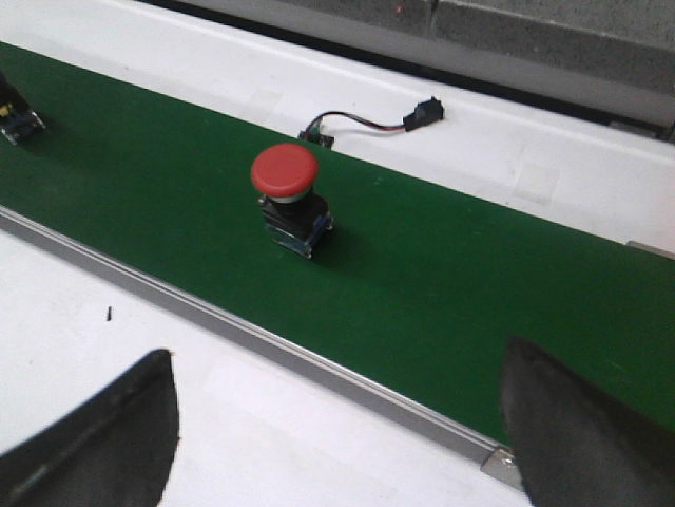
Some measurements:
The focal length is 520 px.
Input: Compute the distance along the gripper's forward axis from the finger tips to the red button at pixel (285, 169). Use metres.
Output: Counting only the direction the gripper points, the red button at pixel (285, 169) is ahead of the jaw tips by 0.179 metres.
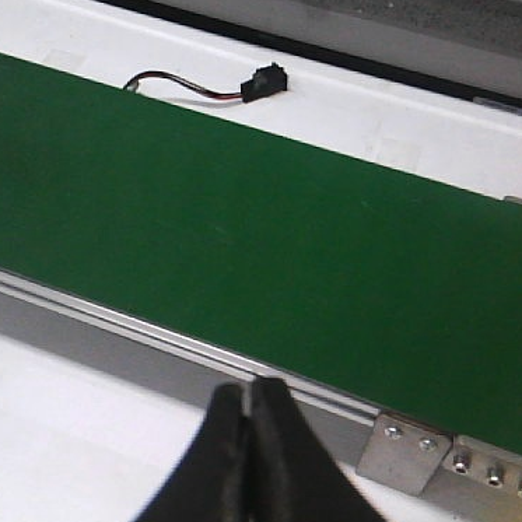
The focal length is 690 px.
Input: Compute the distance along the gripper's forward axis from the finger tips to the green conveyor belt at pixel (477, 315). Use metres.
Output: Counting only the direction the gripper points, the green conveyor belt at pixel (477, 315) is ahead of the jaw tips by 0.210 metres.
